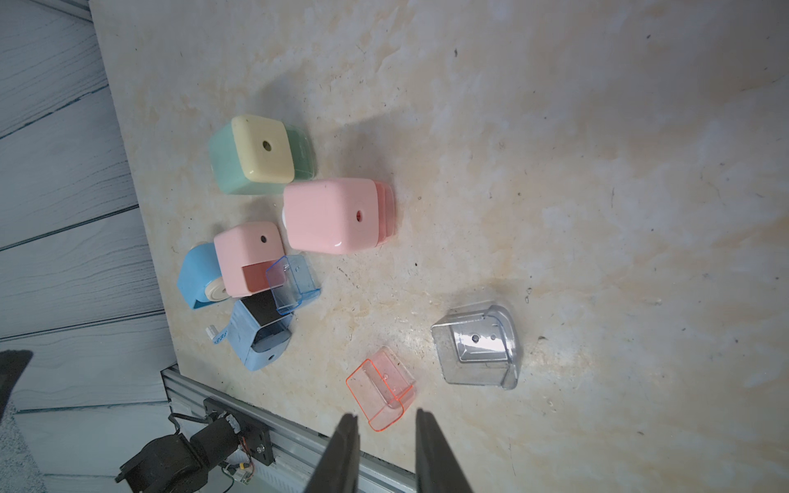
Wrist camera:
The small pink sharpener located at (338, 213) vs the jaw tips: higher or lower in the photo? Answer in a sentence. In the photo, the small pink sharpener located at (338, 213) appears higher than the jaw tips.
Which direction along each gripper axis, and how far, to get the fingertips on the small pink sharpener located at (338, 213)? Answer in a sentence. Your fingertips get to the small pink sharpener located at (338, 213) if you move the hand 3.8 cm to the left, 2.8 cm up and 13.1 cm forward.
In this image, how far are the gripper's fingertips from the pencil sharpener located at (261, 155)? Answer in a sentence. Measured at the fingertips, my distance to the pencil sharpener located at (261, 155) is 23.2 cm.
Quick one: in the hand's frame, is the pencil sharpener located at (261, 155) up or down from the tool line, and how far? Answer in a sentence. The TCP, moving up or down in the end effector's frame to center on the pencil sharpener located at (261, 155), needs to go 5.8 cm up.
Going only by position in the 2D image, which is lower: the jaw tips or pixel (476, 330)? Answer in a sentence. The jaw tips are lower in the 2D image.
